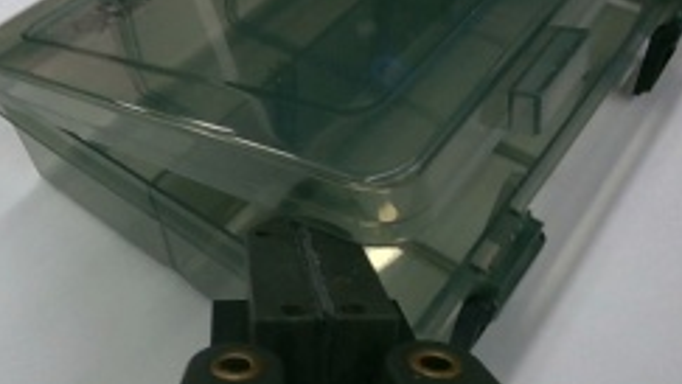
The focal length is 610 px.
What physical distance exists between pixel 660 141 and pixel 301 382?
0.173 meters

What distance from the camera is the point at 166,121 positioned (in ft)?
0.353

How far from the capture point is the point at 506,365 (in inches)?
6.08

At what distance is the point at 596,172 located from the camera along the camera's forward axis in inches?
7.82

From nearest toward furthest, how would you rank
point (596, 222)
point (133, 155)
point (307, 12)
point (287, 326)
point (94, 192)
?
1. point (287, 326)
2. point (133, 155)
3. point (94, 192)
4. point (596, 222)
5. point (307, 12)

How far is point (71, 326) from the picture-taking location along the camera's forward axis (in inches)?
5.94

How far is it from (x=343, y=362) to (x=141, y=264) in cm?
10.4

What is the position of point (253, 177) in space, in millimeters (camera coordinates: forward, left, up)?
(100, 15, 2)

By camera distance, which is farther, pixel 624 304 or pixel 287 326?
pixel 624 304

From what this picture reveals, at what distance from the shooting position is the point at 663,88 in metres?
0.226

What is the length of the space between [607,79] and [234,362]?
13.8 centimetres

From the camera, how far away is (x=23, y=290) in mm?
156

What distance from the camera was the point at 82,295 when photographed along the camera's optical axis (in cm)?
15.7

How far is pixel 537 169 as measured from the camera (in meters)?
0.144

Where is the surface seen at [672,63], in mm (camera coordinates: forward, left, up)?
(235, -114, 45)

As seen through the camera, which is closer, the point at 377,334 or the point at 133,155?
the point at 377,334

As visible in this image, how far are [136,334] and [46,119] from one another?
0.196 ft

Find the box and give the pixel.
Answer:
(326, 43)
